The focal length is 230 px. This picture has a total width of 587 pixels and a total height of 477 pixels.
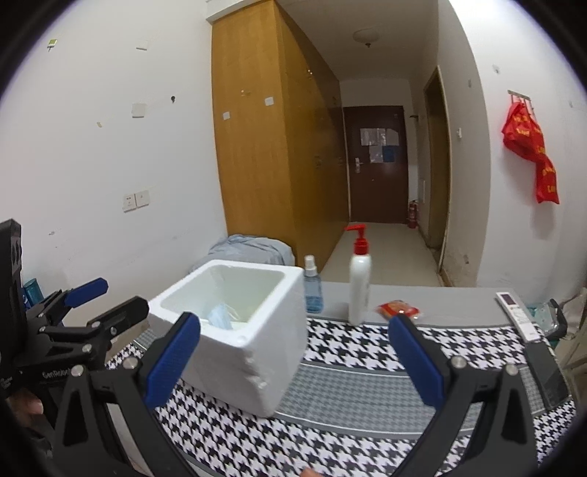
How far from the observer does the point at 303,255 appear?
5.745 ft

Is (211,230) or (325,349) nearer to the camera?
(325,349)

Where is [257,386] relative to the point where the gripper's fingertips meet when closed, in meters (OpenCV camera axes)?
(-0.042, 0.118, 0.088)

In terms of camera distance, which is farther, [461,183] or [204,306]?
[461,183]

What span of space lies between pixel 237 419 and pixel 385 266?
2226 millimetres

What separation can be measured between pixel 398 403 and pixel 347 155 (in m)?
3.839

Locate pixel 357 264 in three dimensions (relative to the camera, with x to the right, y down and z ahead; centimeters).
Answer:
(11.3, 2.7, 38.8)

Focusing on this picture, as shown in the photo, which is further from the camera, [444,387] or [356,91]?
[356,91]

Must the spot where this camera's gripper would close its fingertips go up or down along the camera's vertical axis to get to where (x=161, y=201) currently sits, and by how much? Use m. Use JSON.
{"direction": "up", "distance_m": 0.324}

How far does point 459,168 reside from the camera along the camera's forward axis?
134.3cm

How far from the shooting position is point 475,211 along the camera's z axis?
1.127 meters

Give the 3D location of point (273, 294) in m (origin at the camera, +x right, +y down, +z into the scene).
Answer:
(-0.025, 0.055, 0.274)

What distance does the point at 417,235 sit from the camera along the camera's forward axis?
302.5 cm

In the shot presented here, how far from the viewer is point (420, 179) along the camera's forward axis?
2.987m

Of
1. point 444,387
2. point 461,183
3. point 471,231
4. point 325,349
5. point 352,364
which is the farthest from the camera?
point 461,183

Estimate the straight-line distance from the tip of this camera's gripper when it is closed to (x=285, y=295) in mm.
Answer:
146

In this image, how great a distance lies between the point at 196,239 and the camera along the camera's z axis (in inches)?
57.60

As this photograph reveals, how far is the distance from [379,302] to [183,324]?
481 mm

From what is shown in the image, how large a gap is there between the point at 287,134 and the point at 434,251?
223.0 centimetres

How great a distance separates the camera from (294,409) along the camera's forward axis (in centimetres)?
26.6

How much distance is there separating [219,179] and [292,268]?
1.525 metres

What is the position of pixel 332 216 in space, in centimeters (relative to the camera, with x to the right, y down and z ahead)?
(46.9, -40.3, 267.2)

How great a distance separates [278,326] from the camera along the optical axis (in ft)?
0.838

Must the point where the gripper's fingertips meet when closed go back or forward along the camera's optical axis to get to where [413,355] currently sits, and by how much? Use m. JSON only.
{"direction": "back", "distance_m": 0.052}

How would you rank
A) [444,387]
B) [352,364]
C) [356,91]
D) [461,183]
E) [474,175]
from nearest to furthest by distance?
[444,387]
[352,364]
[474,175]
[461,183]
[356,91]

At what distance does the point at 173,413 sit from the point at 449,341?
501 millimetres

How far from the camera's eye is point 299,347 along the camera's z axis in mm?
341
